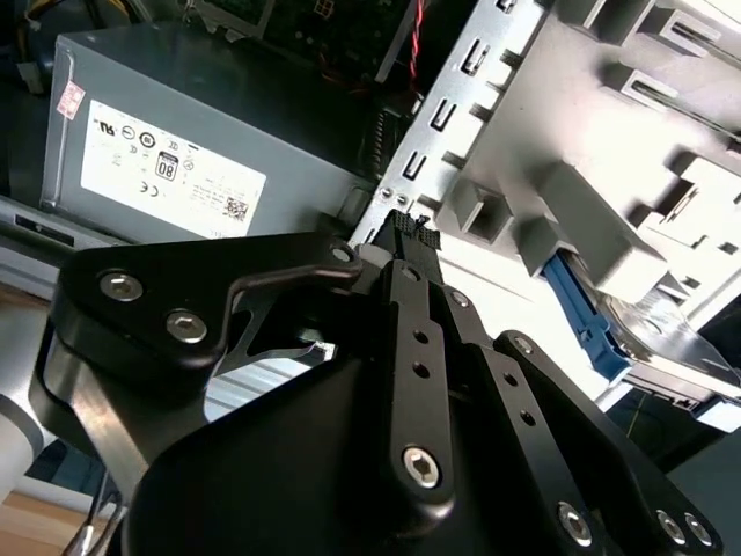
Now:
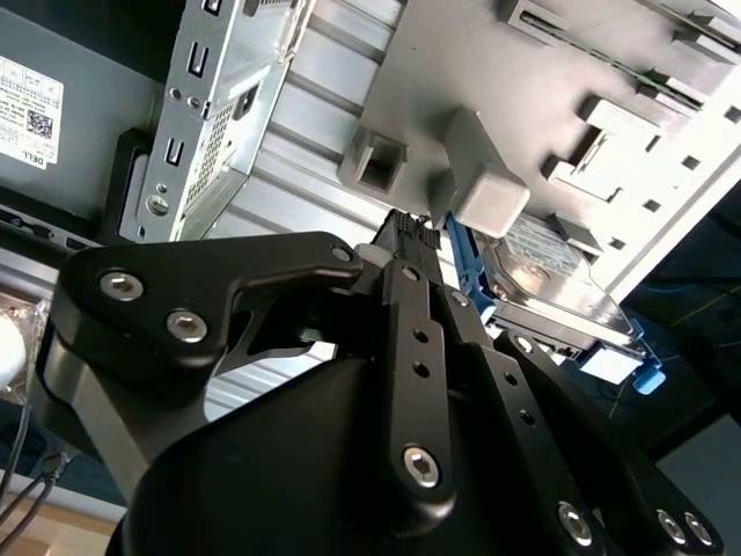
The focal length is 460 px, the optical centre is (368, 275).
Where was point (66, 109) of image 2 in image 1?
[264, 197]
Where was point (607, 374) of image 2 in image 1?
[724, 425]
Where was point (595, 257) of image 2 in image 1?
[682, 301]
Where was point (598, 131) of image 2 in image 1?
[689, 185]
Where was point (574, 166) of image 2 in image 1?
[664, 215]
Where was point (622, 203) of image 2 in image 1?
[706, 249]
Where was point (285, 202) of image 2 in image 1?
hidden
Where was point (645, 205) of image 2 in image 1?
[722, 248]
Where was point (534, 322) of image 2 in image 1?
[660, 378]
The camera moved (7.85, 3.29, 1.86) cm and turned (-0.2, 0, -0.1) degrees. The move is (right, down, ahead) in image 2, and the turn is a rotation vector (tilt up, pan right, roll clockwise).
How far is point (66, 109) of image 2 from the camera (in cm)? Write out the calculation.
Match in image 1: (264, 197)
Lens distortion: small
With the camera's turn undone = (264, 197) rotated by (0.2, 0, 0.1) degrees = (264, 195)
Parallax in x = 264 - 66 = 198 px
Pixels from centre = 264 - 368 = -104 px
Depth = (focal length * move right - pixels from centre * move ahead) / parallax = (460 * 7.85 - (-104) * 1.86) / 198 = (3611 - (-193.44)) / 198 = 3804.44 / 198 = 19.2 cm
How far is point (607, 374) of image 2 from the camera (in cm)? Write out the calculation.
Match in image 1: (724, 425)
Lens distortion: small
With the camera's turn undone = (724, 425) rotated by (0.2, 0, 0.1) degrees = (723, 424)
Parallax in x = 723 - 607 = 116 px
Pixels from centre = 723 - 368 = 355 px
Depth = (focal length * move right - pixels from centre * move ahead) / parallax = (460 * 7.85 - 355 * 1.86) / 116 = (3611 - 660.3) / 116 = 2950.7 / 116 = 25.4 cm
